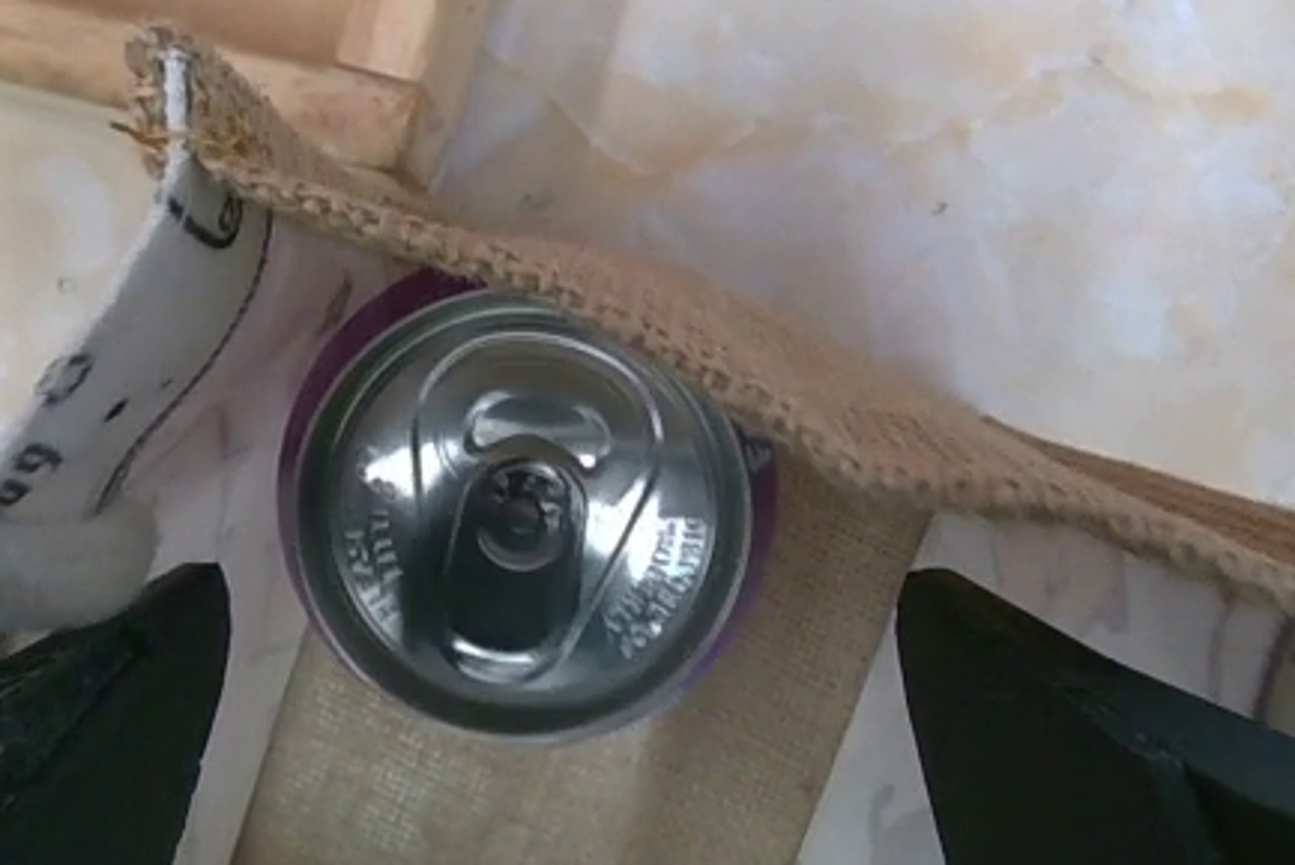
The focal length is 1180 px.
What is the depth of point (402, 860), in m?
0.255
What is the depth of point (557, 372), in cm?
13.6
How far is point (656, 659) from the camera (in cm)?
14.2
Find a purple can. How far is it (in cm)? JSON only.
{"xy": [530, 522], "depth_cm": 13.7}
